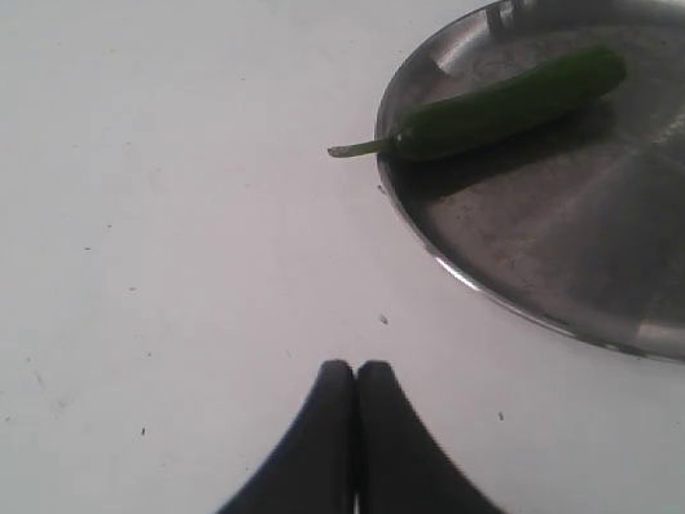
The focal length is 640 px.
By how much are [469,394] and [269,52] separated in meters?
0.256

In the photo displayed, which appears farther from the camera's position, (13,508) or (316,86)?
(316,86)

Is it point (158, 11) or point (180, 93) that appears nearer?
point (180, 93)

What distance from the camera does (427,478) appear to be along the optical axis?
0.079m

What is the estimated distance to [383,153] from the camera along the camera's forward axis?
29.1cm

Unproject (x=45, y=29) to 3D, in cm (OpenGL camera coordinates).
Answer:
(-20.4, 15.7, -43.9)

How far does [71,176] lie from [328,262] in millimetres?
150

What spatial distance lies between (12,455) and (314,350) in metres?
0.110

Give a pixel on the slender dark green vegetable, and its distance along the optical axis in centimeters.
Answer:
[505,104], 28.5 centimeters

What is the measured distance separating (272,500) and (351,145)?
0.240 meters

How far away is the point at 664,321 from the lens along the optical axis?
0.769 ft

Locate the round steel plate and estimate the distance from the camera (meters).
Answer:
(453, 268), 0.259 meters

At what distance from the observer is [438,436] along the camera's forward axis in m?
0.215

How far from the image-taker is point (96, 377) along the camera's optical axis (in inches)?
9.63

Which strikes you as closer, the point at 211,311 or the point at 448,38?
the point at 211,311

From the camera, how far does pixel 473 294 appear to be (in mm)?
252

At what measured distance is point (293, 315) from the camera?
254mm

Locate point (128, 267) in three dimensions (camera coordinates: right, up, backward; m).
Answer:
(-0.094, -0.004, -0.281)

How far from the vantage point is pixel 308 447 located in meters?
0.086
